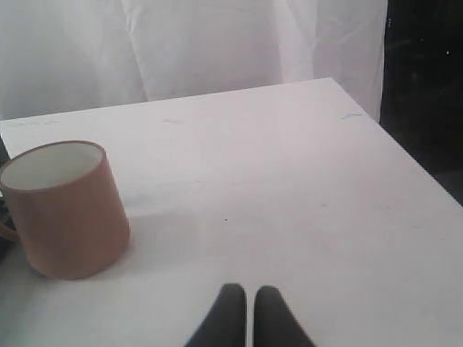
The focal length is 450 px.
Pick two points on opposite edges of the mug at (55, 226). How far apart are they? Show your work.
Actual size ≈ 11.8 cm
Edges: (30, 150), (72, 278)
Size in pixels = √((72 - 30)² + (278 - 150)²) = 135 px
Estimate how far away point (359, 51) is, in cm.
79.3
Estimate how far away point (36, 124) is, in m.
0.720
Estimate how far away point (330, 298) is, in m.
0.359
